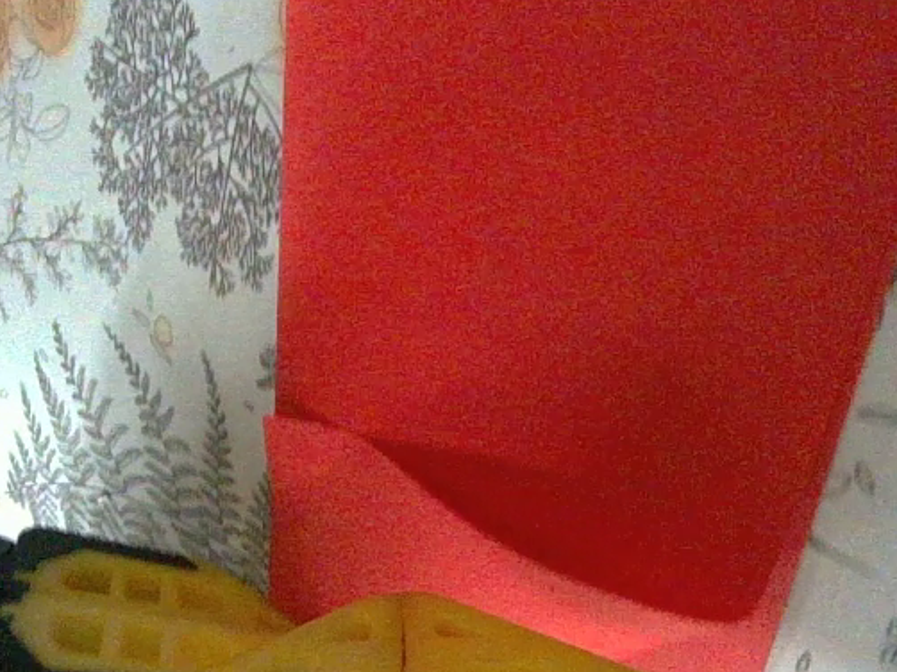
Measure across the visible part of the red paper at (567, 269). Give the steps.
Actual size: about 9.8 cm
Endpoints: (282, 261), (888, 278)
Apparent size = sqrt((888 - 282)^2 + (278 - 261)^2) = 606 px
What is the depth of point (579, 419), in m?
0.106
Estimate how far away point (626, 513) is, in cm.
10.3
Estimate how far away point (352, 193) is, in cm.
12.4
